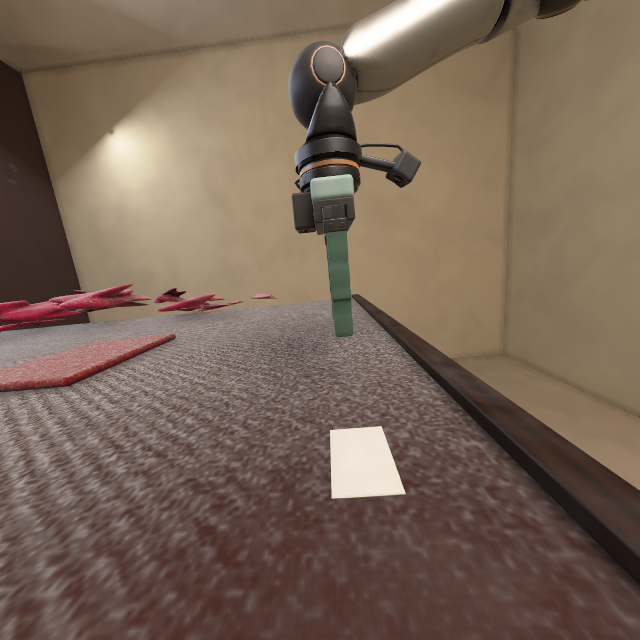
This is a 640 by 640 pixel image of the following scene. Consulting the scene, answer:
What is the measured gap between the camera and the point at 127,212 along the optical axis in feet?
6.89

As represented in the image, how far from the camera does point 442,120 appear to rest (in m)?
1.92

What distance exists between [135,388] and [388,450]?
320 mm

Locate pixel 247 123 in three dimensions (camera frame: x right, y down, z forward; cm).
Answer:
(-56.4, -153.0, 195.3)

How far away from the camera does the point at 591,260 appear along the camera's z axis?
4.696 ft

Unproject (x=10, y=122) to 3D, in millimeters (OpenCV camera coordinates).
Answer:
(-2256, -1439, 1828)

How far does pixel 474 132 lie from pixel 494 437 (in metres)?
2.56

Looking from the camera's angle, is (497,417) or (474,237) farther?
(474,237)

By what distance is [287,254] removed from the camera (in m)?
2.13

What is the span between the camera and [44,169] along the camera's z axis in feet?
6.65

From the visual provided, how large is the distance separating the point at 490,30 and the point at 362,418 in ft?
1.35

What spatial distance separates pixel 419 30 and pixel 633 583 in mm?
386

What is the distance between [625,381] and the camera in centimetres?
131.9

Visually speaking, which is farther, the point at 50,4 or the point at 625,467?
the point at 50,4

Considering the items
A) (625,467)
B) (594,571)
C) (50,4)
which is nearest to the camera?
(594,571)

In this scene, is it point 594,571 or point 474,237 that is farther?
point 474,237

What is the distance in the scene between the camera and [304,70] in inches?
8.70

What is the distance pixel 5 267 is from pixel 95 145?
113.5 cm

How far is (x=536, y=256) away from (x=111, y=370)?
2411mm

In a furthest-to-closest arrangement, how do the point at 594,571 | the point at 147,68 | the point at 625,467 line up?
the point at 147,68 > the point at 625,467 > the point at 594,571

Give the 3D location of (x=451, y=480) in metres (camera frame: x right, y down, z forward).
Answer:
(0.074, 0.090, 0.141)

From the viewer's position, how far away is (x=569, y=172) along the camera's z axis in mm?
1509

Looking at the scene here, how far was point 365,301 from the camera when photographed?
2.724 ft
